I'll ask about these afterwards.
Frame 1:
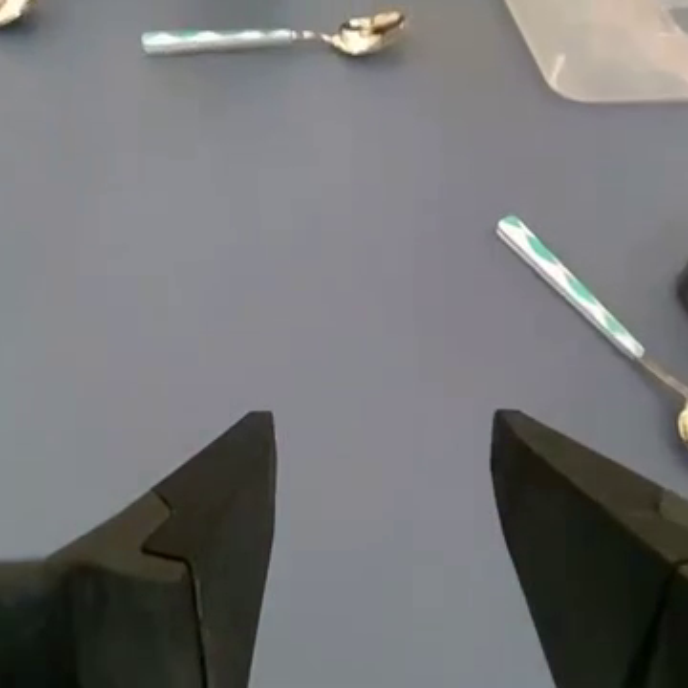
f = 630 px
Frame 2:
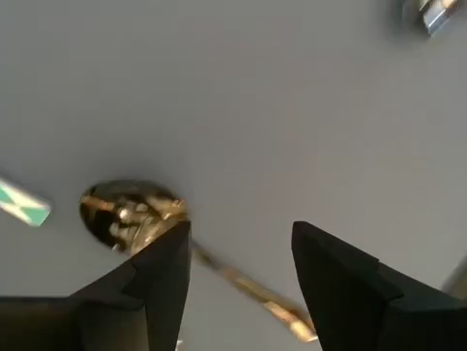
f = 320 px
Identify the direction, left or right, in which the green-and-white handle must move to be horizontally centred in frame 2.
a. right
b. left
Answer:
a
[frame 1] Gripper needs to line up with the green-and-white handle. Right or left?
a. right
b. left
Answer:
a
